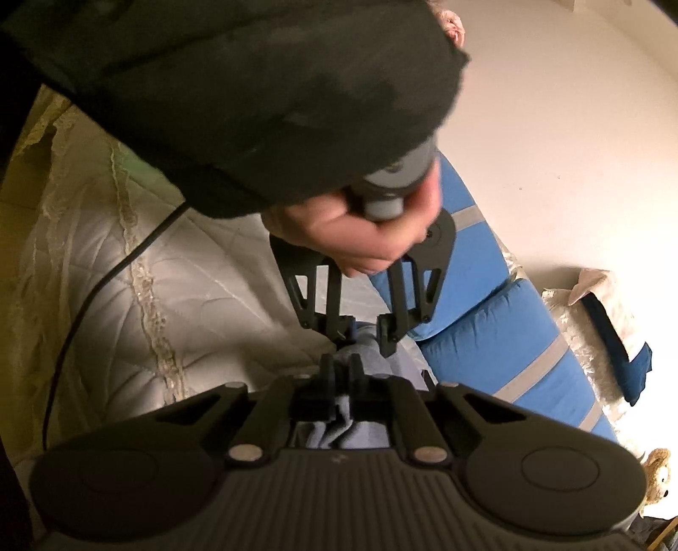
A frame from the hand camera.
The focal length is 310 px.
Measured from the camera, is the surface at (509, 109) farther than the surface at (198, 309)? Yes.
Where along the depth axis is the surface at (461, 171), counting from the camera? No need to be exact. About 102cm.
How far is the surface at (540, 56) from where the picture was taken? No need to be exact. About 87cm.
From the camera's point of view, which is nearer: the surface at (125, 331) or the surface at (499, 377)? The surface at (125, 331).
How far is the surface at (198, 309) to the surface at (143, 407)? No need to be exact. About 8cm.
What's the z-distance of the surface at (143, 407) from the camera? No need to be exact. About 14cm.
